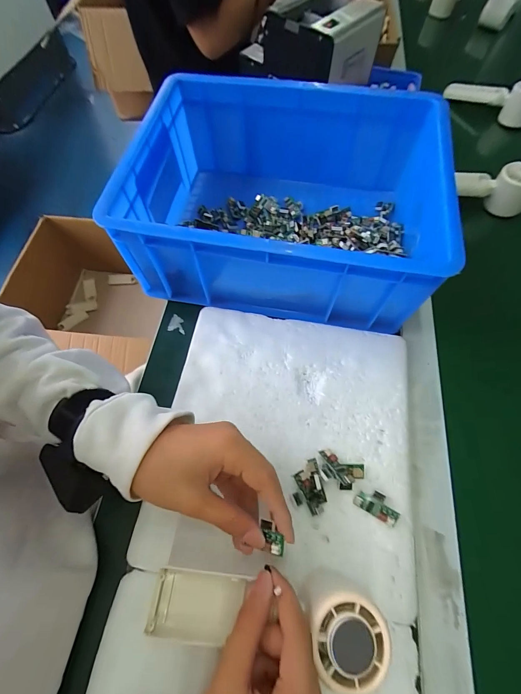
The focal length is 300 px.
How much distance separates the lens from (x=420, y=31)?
2.640 ft

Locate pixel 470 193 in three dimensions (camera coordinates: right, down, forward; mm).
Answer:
(322, -234, 466)

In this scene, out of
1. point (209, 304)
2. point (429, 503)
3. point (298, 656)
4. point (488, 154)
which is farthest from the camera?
point (488, 154)

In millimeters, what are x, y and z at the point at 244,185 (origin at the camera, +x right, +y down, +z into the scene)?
(-24, -251, 474)

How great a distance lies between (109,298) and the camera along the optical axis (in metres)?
1.226

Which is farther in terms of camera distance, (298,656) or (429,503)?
(429,503)

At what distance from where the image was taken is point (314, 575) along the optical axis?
0.856 ft

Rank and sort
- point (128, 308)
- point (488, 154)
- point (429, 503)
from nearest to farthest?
point (429, 503) → point (488, 154) → point (128, 308)

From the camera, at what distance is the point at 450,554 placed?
0.281m

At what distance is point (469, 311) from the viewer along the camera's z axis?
0.603 m

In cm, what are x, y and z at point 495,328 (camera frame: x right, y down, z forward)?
(47.0, -3.7, 61.0)

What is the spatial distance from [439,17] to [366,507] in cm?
117.2

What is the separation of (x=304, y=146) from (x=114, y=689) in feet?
1.939

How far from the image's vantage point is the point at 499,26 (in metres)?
0.756

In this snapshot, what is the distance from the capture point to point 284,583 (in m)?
0.219

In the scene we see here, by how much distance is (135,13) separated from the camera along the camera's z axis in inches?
25.44

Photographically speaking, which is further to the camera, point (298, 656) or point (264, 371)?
point (264, 371)

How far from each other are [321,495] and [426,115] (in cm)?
44.1

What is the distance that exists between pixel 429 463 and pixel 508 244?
0.413m

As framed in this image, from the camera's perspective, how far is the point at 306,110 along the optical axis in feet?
1.213

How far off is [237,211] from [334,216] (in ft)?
0.451

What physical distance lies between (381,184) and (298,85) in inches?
6.95

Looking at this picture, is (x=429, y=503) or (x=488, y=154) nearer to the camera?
(x=429, y=503)
